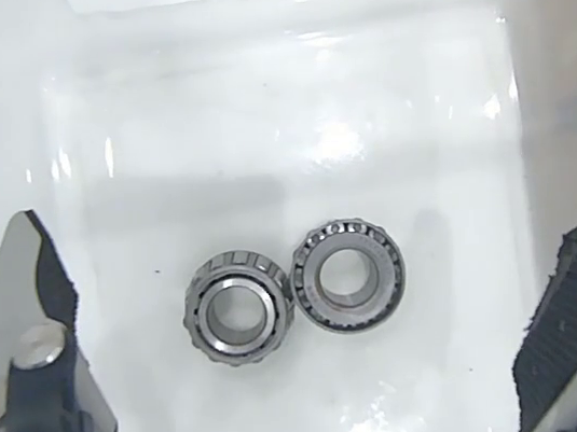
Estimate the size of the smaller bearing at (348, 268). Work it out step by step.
Real size ≈ 3.7 cm
Endpoints: (348, 219), (348, 331)
Apparent size = 331 − 219 = 112 px
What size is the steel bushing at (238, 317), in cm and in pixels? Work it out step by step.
Real size ≈ 3.7 cm
Endpoints: (238, 250), (238, 364)
Apparent size = 364 − 250 = 114 px
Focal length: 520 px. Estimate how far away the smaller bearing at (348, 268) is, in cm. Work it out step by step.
Depth = focal length × real size ÷ apparent size = 520 × 3.7 ÷ 112 = 17.2 cm
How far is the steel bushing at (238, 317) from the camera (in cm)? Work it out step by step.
Depth = focal length × real size ÷ apparent size = 520 × 3.7 ÷ 114 = 16.9 cm
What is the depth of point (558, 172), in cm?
17.6
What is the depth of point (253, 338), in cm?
17.1
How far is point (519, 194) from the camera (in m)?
0.19
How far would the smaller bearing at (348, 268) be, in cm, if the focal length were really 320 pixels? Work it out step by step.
Depth = focal length × real size ÷ apparent size = 320 × 3.7 ÷ 112 = 10.6 cm
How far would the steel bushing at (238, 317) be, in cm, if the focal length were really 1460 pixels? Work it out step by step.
Depth = focal length × real size ÷ apparent size = 1460 × 3.7 ÷ 114 = 47.4 cm
